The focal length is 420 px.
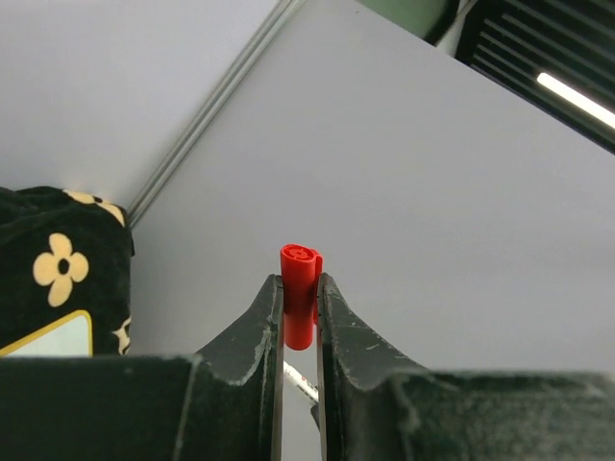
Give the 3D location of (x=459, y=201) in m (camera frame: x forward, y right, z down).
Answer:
(0.811, 0.296, -0.057)

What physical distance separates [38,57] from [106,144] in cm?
21.5

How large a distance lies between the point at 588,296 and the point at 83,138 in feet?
3.14

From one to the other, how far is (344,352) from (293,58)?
0.92 meters

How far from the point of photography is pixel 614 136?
2.77 meters

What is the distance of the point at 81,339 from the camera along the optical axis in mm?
509

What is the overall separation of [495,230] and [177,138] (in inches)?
27.63

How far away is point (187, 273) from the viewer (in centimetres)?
93.5

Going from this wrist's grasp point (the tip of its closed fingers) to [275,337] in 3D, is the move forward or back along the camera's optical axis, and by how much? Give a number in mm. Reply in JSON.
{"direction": "back", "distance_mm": 57}

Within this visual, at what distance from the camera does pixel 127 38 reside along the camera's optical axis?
0.68 metres

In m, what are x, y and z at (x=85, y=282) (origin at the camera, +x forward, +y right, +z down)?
(0.657, -0.357, 0.084)

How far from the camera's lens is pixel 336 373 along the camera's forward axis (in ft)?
0.23

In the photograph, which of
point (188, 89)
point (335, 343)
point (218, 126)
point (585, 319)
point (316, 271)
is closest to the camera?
point (335, 343)

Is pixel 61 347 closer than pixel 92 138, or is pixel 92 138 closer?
pixel 61 347

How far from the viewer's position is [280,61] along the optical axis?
0.92 m

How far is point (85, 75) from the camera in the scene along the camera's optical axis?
0.67 meters

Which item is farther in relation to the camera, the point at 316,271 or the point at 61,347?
the point at 61,347

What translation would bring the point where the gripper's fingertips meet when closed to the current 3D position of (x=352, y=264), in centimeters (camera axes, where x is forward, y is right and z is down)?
(70.2, 9.3, 5.0)

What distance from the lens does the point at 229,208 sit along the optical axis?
922mm

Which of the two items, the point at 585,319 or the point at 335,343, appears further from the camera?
the point at 585,319

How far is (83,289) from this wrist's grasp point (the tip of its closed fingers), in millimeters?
622

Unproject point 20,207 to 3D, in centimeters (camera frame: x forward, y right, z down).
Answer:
(60.8, -42.9, -3.4)

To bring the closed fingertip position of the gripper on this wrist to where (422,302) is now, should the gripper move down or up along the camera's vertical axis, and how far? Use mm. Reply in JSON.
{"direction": "down", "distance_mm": 121}

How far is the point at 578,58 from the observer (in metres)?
2.45

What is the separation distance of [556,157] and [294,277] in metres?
0.81

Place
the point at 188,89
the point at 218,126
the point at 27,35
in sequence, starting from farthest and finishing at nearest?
the point at 218,126 > the point at 188,89 > the point at 27,35

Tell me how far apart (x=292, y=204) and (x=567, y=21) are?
2315 mm
